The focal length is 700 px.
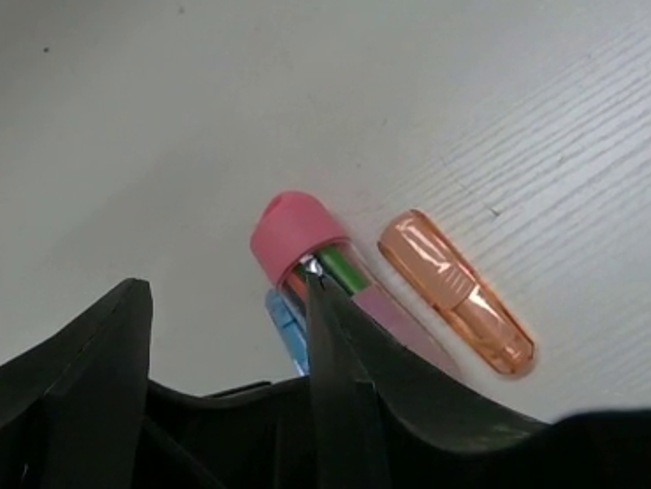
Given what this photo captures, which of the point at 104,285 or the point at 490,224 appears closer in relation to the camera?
the point at 490,224

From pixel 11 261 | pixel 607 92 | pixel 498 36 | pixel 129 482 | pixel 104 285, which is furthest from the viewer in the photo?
pixel 11 261

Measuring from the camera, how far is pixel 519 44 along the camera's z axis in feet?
1.083

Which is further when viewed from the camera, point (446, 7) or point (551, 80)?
point (446, 7)

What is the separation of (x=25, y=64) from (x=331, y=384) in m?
0.457

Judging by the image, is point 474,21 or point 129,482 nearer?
point 129,482

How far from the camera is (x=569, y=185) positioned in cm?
31.2

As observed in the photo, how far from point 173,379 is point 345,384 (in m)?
0.306

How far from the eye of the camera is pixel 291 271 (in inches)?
12.48

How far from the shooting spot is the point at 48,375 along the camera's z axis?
89 millimetres

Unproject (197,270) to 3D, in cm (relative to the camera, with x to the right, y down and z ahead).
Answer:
(-7.1, 1.4, 38.4)

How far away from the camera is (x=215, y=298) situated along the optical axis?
0.376m

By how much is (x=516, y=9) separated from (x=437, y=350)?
16.4 cm

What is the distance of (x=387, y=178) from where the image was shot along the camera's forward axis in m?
0.346

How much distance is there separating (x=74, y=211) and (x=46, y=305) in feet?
0.202

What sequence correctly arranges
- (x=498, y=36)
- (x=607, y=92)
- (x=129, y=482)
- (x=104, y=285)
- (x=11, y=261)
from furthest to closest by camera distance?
(x=11, y=261)
(x=104, y=285)
(x=498, y=36)
(x=607, y=92)
(x=129, y=482)

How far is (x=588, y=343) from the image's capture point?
29.9 cm

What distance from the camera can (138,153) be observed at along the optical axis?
416 millimetres

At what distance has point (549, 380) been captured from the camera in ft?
0.992

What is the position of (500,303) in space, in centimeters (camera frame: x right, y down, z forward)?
(7.5, 2.5, 31.4)

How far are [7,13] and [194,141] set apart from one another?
22.1 centimetres

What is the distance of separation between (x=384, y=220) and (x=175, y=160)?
5.36 inches

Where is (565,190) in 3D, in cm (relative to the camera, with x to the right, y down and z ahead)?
(10.3, -2.4, 31.2)
